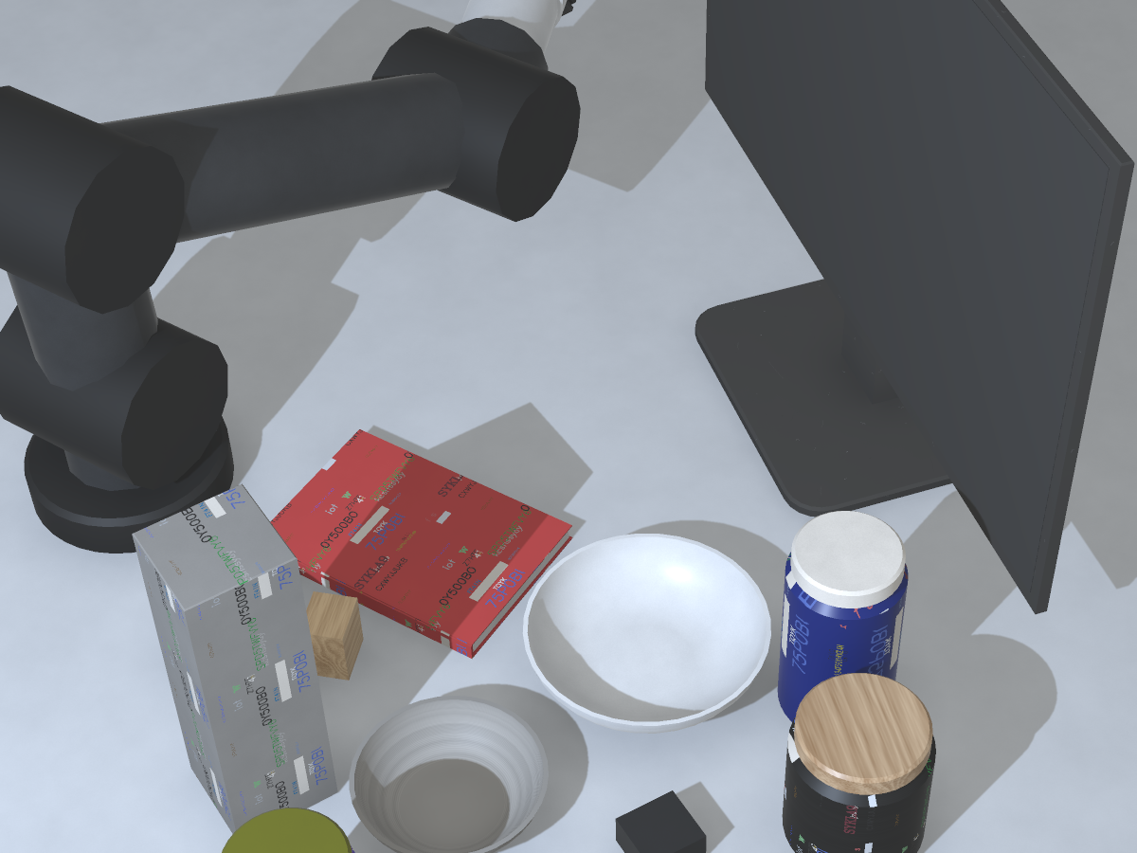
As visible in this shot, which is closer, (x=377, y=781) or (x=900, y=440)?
(x=377, y=781)

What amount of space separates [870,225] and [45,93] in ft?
2.56

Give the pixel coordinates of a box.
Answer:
(238, 656)

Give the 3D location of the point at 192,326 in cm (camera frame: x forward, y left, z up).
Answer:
(166.8, 28.3, 7.5)

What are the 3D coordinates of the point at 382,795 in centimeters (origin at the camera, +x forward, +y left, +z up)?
(135.1, 11.4, -22.5)

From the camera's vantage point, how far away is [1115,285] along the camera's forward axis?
167.1 centimetres

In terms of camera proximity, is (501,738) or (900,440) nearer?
(501,738)

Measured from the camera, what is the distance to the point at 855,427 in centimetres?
156.0

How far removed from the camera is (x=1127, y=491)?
1524 mm

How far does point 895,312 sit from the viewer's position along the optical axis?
1458 mm

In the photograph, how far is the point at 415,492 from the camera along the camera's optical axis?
152.3 centimetres

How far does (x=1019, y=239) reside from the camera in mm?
1245

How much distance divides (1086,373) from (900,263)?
0.24 m

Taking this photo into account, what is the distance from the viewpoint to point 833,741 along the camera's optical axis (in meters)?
1.26

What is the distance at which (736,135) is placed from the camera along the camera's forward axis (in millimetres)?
1691

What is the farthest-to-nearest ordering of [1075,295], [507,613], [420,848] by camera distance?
[507,613]
[420,848]
[1075,295]

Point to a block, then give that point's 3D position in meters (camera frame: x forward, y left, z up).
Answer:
(334,633), at (1.400, 0.148, -0.131)

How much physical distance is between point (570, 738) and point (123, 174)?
0.44m

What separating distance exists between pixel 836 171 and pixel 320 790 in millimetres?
537
